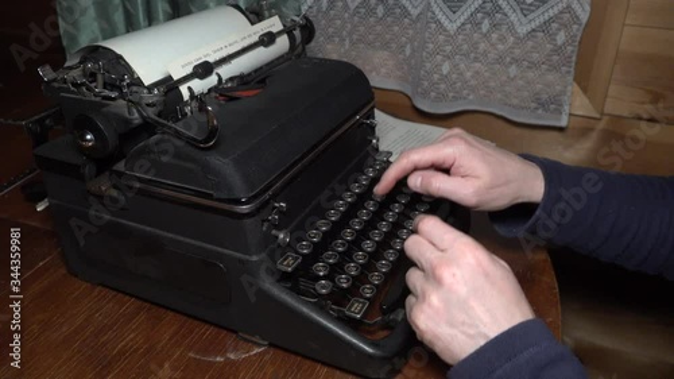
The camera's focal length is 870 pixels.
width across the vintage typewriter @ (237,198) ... 400 mm
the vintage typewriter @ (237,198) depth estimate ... 805 mm
